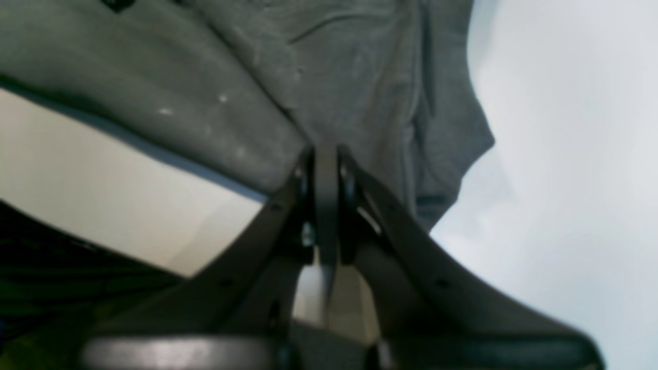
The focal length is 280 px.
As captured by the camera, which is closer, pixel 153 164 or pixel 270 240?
pixel 270 240

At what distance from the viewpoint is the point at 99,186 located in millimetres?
129

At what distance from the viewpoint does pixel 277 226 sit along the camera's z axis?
0.248ft

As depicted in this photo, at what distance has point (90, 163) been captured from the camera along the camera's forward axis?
13.2 centimetres

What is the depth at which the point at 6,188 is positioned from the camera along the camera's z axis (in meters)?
0.130

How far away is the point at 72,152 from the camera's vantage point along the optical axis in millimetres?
132

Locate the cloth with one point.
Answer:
(308,77)

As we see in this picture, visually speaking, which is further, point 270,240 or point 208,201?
point 208,201

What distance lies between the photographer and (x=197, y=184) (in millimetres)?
129

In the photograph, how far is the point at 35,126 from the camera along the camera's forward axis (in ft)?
0.441

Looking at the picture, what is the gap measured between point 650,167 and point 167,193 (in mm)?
217

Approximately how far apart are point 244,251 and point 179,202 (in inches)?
3.06

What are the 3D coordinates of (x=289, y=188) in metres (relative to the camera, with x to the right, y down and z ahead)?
(-0.013, 0.001, 0.093)

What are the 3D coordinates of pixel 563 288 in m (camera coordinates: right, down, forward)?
(0.096, 0.042, 0.114)

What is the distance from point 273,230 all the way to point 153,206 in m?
0.084

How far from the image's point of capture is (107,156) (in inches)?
5.21

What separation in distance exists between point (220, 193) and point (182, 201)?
0.058 feet
